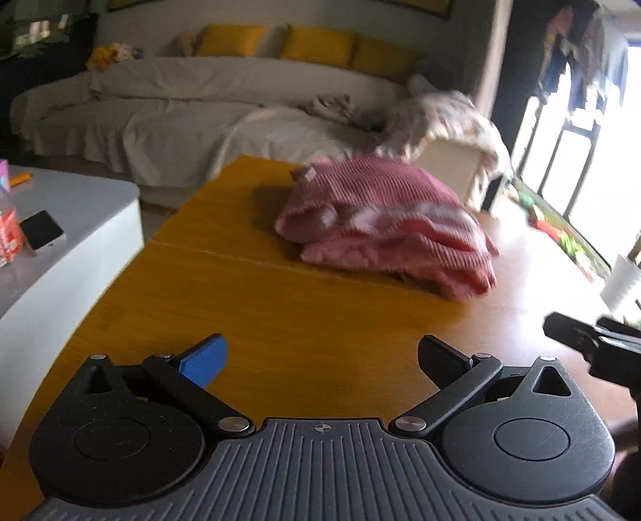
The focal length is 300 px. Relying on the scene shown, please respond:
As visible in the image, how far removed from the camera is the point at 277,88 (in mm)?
1370

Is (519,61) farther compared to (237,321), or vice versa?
(519,61)

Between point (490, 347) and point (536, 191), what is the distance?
3745 mm

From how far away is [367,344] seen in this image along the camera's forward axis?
189 mm

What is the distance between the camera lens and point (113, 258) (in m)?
0.461

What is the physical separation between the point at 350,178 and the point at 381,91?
1328 mm

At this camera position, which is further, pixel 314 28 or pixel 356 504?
pixel 314 28

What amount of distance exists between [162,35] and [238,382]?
90.39 inches

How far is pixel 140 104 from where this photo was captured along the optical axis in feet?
3.786

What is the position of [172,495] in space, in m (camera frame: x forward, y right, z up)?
(0.039, -0.029, -0.044)

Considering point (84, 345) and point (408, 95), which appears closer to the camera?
point (84, 345)

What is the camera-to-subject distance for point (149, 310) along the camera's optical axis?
171 mm

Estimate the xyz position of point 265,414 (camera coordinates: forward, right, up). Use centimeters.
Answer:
(13.6, -2.8, -7.4)

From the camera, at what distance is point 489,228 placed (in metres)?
0.414

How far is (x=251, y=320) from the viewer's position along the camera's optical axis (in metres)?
0.186

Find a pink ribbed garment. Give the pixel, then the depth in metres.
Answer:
(385, 225), 0.235 metres

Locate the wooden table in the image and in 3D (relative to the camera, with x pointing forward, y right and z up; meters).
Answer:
(281,321), at (0.191, -0.027, -0.036)

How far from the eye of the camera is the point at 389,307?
0.733ft

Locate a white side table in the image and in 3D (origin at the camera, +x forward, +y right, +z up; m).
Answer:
(100,257), at (0.420, -0.386, 0.014)

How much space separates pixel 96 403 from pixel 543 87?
2.956 metres
